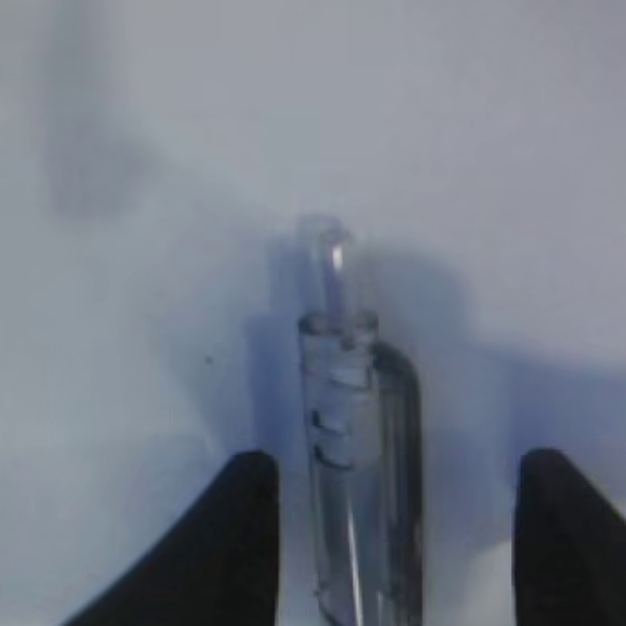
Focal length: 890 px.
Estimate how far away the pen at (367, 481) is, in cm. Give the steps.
Actual size ≈ 1.4 cm
Edges: (311, 486), (420, 478)
Size in pixels = √((420 − 311)² + (486 − 478)²) = 109 px
Distance from the camera = focal length × actual size ÷ size in pixels = 890 × 1.4 ÷ 109 = 11.4 cm
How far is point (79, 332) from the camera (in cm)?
11.9
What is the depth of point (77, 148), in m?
0.112
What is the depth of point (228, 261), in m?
0.116
